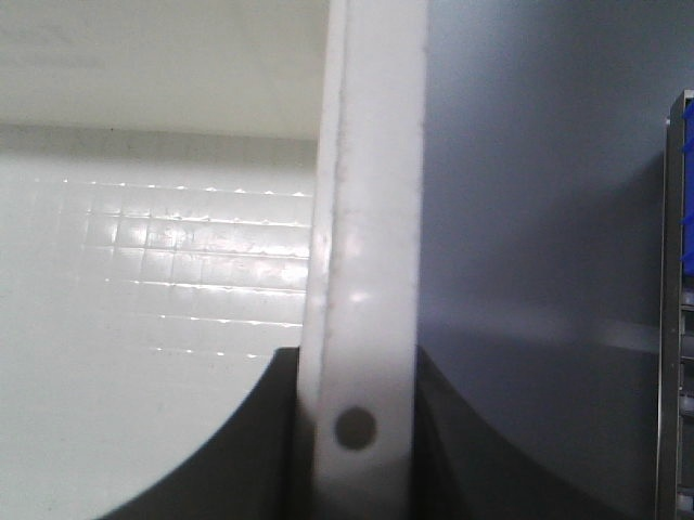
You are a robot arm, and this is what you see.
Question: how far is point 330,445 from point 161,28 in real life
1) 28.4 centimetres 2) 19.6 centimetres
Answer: 2)

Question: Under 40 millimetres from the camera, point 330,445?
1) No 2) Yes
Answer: 1)

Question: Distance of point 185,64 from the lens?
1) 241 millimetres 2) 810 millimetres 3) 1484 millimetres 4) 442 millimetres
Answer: 1)

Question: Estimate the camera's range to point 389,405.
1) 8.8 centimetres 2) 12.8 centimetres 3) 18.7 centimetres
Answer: 1)

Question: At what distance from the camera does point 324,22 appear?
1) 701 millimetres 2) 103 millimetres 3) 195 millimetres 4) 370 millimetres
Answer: 3)

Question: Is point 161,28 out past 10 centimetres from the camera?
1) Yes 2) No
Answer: 1)

